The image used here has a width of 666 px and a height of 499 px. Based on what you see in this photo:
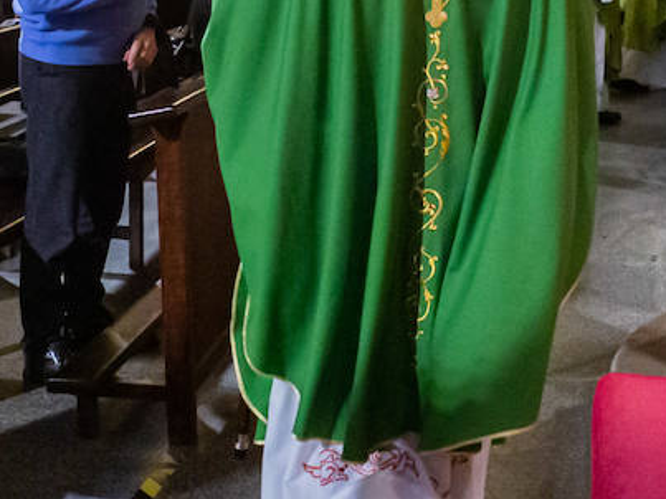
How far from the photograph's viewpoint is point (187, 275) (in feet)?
14.3

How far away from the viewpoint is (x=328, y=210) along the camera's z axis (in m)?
3.30

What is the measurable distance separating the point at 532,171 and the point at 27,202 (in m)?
2.06

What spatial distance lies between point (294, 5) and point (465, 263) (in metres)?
0.60

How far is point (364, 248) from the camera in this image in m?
3.37

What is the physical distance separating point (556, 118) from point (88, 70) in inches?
74.4

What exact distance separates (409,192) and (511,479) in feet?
3.63

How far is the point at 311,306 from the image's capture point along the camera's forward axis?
11.0ft

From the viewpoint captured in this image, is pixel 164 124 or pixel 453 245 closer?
pixel 453 245

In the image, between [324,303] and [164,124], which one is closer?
[324,303]

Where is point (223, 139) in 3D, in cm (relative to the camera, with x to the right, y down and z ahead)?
(-21, -22, 333)

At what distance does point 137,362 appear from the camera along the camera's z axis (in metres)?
4.99

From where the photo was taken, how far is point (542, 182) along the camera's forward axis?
324 cm

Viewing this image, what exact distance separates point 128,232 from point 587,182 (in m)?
3.47

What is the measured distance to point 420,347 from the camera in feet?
11.1

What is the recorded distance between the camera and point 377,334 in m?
3.28

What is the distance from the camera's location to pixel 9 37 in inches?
238

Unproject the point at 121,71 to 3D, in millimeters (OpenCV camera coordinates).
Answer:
(-607, -511, 4855)

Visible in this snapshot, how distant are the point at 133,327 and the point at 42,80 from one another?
0.74 meters

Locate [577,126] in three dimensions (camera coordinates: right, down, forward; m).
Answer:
(0.48, -0.24, 3.30)
